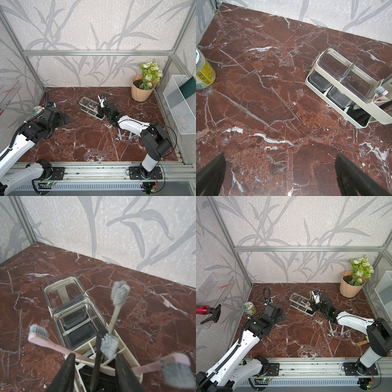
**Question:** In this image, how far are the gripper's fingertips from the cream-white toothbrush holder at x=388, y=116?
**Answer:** 28 cm

